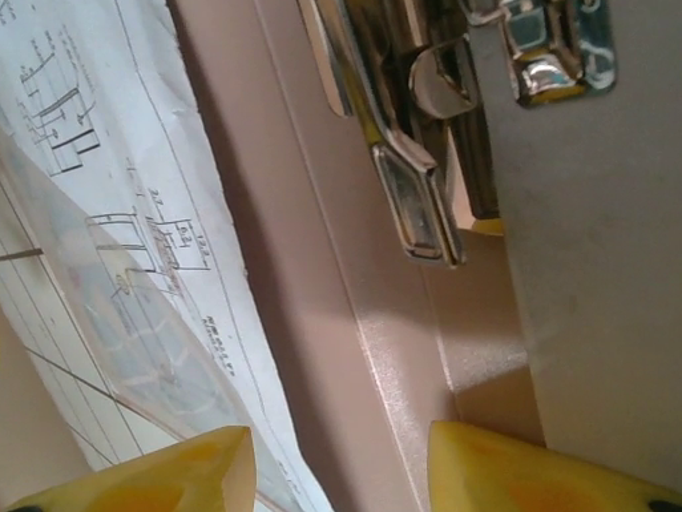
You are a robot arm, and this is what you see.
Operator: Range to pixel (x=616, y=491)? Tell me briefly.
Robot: Seen from the camera, pixel (x=616, y=491) lies at a depth of 0.065 m.
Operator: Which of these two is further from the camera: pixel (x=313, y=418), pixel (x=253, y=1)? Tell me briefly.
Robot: When pixel (x=313, y=418) and pixel (x=253, y=1) are compared by camera distance, the farther is pixel (x=313, y=418).
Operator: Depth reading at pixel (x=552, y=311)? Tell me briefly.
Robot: From where the picture was taken, pixel (x=552, y=311) is about 0.067 m away.
